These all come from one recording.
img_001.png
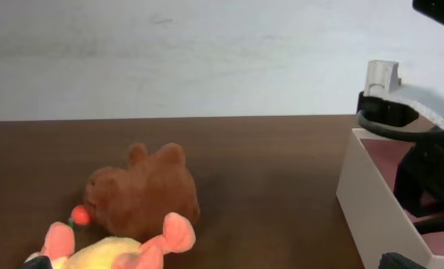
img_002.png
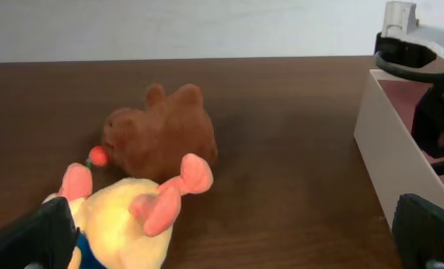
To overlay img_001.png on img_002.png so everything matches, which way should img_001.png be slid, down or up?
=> up
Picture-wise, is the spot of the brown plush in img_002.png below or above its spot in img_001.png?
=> above
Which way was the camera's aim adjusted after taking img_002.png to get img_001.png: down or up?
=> up
